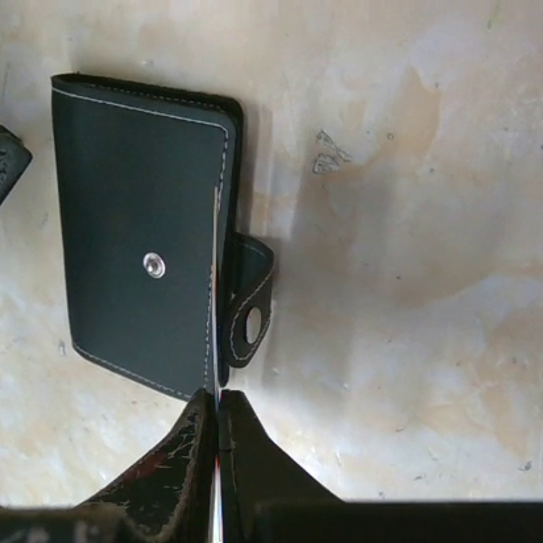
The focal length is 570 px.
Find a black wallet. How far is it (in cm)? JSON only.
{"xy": [169, 276], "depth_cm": 18.7}
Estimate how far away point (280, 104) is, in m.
0.16
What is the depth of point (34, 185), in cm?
24.1
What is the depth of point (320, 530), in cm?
3.3
